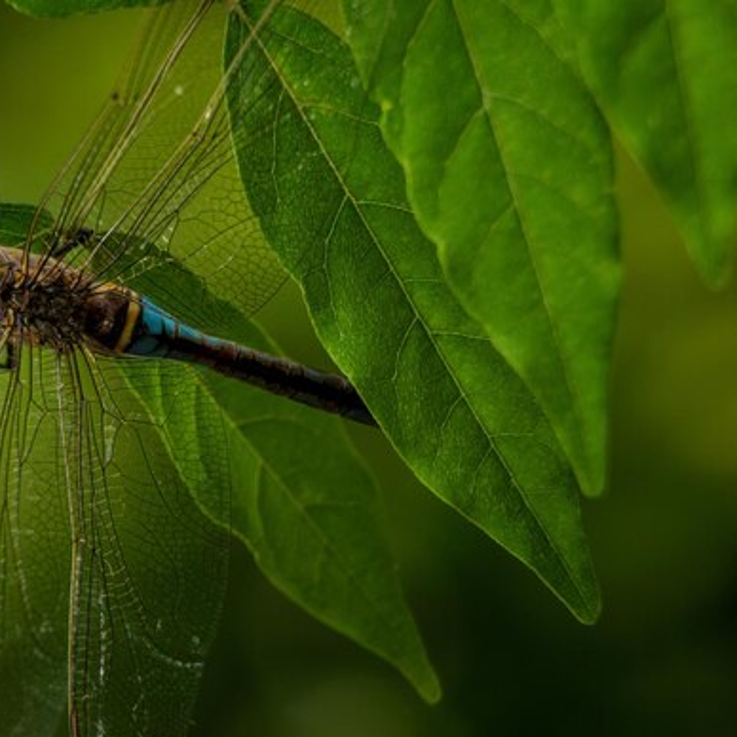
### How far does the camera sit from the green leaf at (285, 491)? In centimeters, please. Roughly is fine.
21 cm

